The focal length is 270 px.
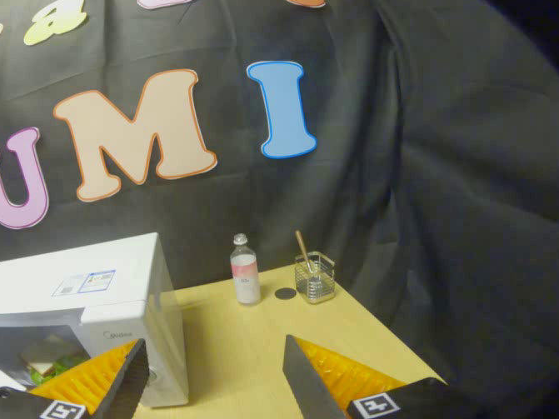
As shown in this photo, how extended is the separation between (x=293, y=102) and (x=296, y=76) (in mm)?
89

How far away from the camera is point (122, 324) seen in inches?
8.87

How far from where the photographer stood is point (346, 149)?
0.723 m

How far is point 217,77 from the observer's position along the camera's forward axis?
575mm

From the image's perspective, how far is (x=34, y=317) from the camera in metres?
0.202

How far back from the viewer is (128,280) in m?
0.299

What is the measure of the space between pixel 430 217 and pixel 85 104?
1.014m

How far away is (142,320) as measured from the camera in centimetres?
23.5

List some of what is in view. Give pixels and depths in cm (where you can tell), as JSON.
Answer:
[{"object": "small bottle", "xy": [245, 269], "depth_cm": 57.7}, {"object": "glass holder", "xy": [315, 277]}, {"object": "table", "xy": [243, 359], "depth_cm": 42.4}, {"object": "microwave", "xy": [93, 284], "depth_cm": 28.4}]

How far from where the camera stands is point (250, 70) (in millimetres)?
593

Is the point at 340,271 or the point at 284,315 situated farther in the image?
the point at 340,271

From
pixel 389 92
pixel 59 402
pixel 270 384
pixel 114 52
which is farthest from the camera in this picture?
pixel 389 92

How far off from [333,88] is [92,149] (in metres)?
0.661

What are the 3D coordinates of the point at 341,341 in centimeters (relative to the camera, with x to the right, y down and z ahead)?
(13.9, 28.3, 45.9)

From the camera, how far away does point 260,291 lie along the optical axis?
620mm

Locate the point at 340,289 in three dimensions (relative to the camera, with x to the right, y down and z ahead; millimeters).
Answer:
(162, 220, 636)

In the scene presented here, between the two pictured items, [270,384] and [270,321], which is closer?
[270,384]

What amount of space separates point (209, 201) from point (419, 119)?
68.7 cm
